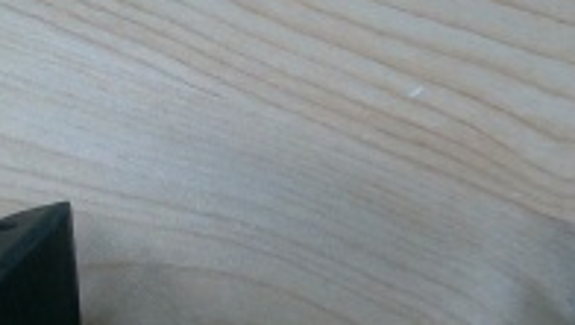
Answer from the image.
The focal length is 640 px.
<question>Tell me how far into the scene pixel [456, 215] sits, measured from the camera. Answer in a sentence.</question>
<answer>The depth of pixel [456, 215] is 113 millimetres.</answer>
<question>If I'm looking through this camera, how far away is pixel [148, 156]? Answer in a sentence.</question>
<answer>The distance from the camera to pixel [148, 156] is 118 millimetres.</answer>
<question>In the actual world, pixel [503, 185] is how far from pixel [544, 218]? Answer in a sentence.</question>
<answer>The distance separating pixel [503, 185] and pixel [544, 218] is roughly 9 millimetres.</answer>
